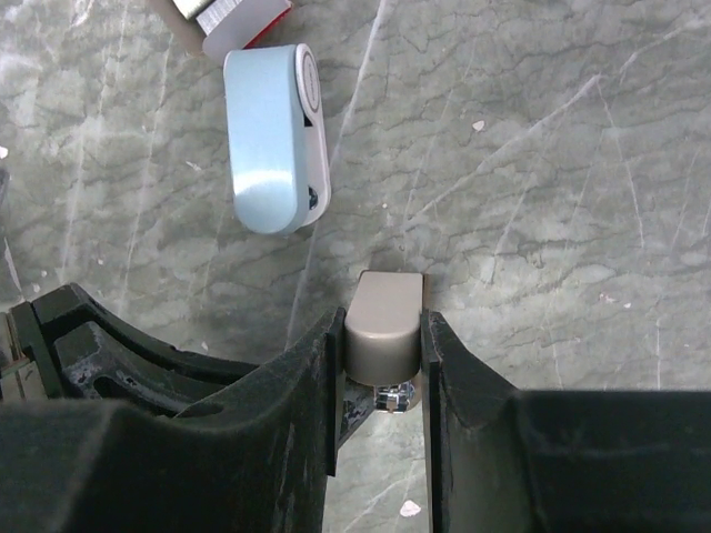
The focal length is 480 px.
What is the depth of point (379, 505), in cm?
23.6
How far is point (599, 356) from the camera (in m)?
0.206
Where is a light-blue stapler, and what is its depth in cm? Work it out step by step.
Location: (280, 177)
Edge pixels: (268, 48), (286, 234)
Span in the image = sqrt((286 - 268)^2 + (234 - 48)^2) = 187 px
Real span: about 6.2 cm
Distance from the camera = focal length * real span / span in the image = 480 * 6.2 / 187 = 15.9 cm
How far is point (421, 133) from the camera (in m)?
0.188
